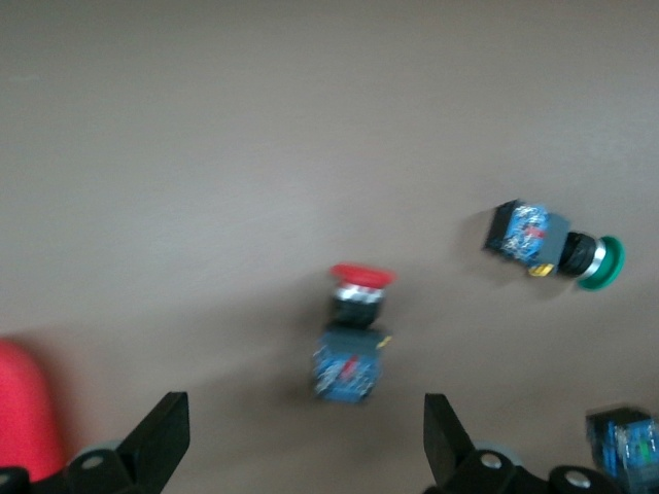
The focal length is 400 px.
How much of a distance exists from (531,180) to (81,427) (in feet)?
1.096

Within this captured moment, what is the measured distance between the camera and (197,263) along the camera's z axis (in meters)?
0.252

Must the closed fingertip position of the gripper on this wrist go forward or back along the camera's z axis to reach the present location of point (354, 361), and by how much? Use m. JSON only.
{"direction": "forward", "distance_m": 0.074}

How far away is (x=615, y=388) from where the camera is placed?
28.5cm

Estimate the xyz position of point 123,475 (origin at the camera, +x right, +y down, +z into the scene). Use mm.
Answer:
(-51, 55, 96)

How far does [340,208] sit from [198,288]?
10.5 cm

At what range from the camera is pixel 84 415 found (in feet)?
0.785

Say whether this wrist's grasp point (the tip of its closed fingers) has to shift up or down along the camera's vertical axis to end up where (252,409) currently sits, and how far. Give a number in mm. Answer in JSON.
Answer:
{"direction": "down", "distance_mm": 38}

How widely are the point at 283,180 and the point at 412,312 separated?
4.82 inches

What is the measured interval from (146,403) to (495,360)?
230 millimetres

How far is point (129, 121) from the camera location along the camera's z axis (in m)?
0.250

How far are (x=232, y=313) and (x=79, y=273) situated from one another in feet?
0.314

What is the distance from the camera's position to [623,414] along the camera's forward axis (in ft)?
0.901

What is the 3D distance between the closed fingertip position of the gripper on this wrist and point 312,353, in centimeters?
9.5

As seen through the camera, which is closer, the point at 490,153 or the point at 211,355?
the point at 211,355

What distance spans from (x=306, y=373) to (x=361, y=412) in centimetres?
4.5

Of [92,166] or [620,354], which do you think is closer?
[92,166]

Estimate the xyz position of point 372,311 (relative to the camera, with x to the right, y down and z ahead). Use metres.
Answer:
(0.024, 0.036, 0.242)

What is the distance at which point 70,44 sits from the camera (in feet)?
0.813

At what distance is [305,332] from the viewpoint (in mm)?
259

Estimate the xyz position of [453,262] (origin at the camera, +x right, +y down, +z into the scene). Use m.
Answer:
(0.083, 0.008, 0.273)

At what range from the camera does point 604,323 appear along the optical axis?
285mm

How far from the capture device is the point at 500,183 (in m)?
0.279

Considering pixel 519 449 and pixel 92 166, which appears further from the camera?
pixel 519 449

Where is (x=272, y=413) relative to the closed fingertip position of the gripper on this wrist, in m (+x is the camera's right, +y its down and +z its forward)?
(-0.028, 0.041, 0.091)
